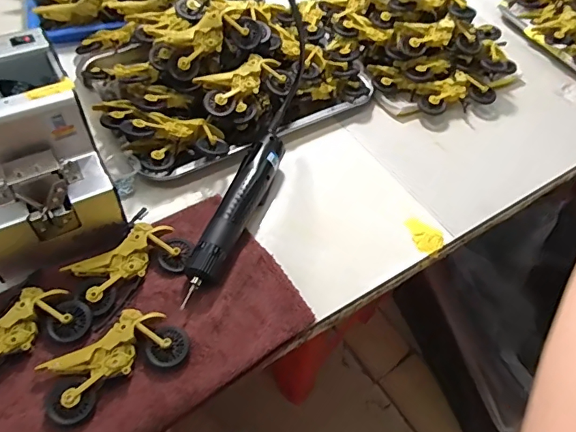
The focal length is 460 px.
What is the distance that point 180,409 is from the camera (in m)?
0.382

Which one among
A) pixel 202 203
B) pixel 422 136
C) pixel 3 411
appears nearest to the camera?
pixel 3 411

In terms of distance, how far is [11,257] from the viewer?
419 mm

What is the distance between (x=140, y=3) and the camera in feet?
2.147

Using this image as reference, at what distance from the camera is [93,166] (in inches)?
17.26

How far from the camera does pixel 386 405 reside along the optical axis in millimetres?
1131

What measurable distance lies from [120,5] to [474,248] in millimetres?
807

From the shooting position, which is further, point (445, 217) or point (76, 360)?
point (445, 217)

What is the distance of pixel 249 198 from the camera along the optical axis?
1.597 feet

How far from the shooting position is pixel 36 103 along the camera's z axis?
394 mm

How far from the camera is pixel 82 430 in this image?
36.8cm

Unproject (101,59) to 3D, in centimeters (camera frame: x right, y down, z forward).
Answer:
(-25.8, -21.7, 63.4)

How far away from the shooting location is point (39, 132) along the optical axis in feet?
1.343

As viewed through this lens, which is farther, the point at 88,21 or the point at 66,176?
the point at 88,21

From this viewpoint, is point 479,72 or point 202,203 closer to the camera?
point 202,203

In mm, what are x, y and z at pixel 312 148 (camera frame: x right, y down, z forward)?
(46, -127, 853)

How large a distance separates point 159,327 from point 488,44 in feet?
1.891

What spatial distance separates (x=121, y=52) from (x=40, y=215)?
0.328 m

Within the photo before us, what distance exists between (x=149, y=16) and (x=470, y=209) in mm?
494

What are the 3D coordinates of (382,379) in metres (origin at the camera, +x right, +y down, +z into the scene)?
(0.239, 0.416, 1.163)

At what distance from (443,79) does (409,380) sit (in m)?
0.810

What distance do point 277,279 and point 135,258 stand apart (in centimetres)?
14.0

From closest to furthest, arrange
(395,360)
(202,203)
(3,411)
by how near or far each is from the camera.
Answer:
(3,411) < (202,203) < (395,360)
